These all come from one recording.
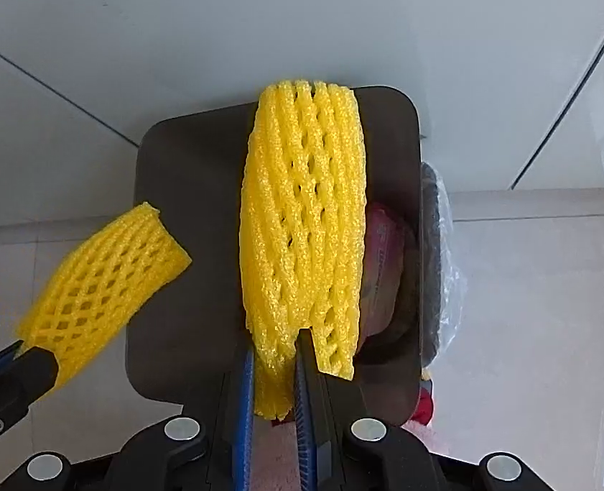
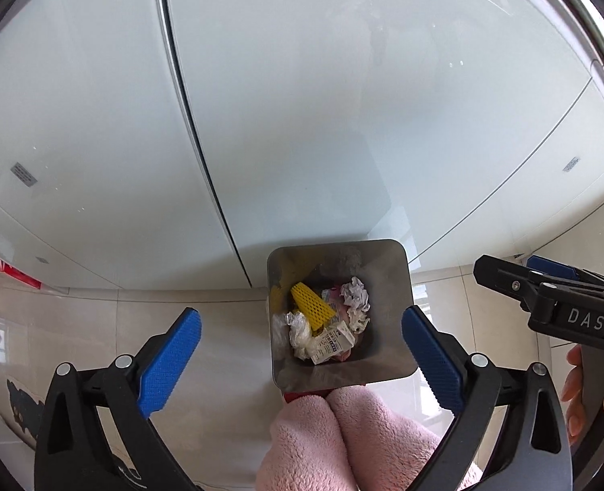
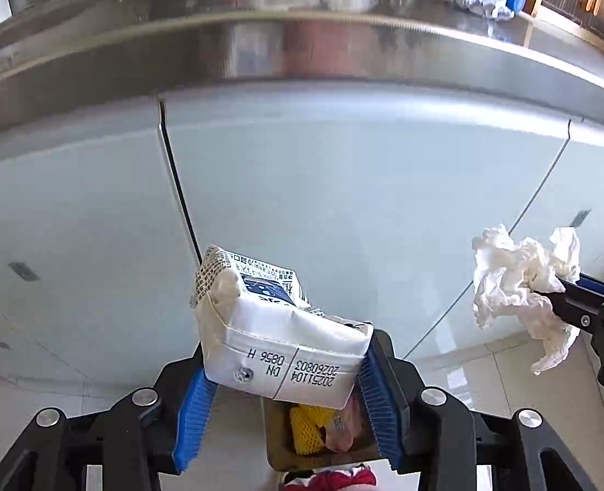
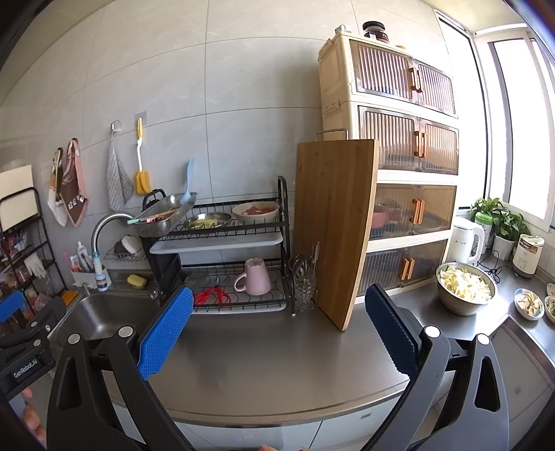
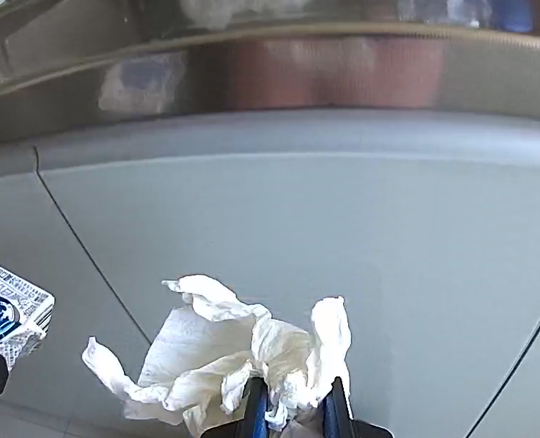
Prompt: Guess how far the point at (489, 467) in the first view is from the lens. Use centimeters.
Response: 6.4 cm

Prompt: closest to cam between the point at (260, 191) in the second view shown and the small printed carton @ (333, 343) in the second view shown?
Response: the point at (260, 191) in the second view shown

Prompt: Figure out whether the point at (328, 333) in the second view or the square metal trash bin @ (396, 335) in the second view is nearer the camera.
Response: the square metal trash bin @ (396, 335) in the second view

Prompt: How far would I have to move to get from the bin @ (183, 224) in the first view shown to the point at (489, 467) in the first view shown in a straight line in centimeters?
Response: 30.1 cm

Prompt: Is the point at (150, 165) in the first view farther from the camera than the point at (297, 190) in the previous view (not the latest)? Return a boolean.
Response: false

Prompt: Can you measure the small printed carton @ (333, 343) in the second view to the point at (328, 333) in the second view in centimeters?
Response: 1.9 cm

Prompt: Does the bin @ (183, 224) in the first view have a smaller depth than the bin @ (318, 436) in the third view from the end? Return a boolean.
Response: true

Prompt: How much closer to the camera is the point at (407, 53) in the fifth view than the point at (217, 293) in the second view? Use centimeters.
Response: 49.1 cm

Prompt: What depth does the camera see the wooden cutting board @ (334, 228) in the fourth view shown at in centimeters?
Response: 53.1 cm

